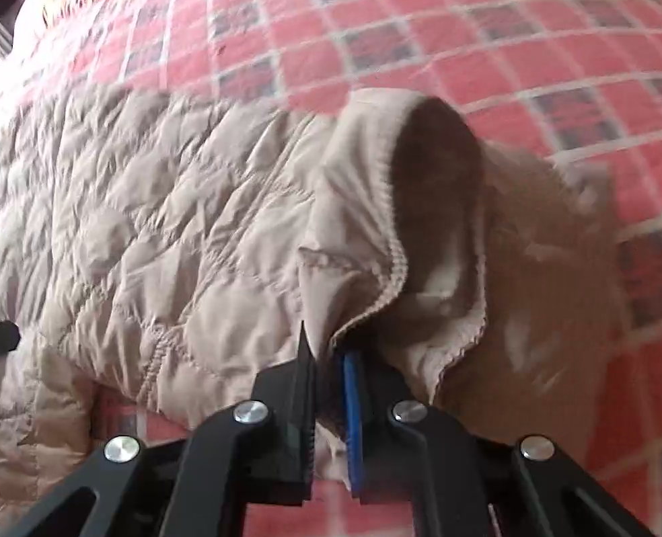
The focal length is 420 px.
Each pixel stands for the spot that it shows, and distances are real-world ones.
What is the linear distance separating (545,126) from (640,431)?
167 millimetres

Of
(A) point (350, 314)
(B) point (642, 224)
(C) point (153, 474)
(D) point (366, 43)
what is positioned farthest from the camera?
(D) point (366, 43)

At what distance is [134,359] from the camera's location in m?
0.188

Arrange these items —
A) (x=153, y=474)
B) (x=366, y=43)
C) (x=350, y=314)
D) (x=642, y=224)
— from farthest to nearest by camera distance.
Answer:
(x=366, y=43)
(x=642, y=224)
(x=350, y=314)
(x=153, y=474)

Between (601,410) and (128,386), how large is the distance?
217 mm

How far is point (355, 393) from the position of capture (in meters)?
0.090

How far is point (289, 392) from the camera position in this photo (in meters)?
0.093

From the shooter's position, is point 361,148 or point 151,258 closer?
point 361,148

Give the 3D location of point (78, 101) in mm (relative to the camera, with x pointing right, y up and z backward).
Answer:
(-217, 139, -287)

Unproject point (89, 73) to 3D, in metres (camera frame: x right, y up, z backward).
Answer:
(-0.254, 0.199, -0.346)

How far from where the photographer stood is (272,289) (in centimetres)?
18.0

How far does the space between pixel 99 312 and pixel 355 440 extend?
0.172 metres

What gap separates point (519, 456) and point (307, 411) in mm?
45

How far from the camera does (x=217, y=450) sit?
0.223 feet

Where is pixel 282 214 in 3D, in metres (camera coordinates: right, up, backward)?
(-0.022, 0.025, -0.192)

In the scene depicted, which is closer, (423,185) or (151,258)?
(423,185)

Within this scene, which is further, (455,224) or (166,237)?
(166,237)

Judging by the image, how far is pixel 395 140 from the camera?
0.131 meters

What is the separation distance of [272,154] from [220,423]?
165mm

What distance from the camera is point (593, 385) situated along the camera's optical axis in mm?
138

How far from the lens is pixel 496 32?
0.240 meters

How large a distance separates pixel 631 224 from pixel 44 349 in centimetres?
31.7

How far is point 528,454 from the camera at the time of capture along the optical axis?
67 millimetres
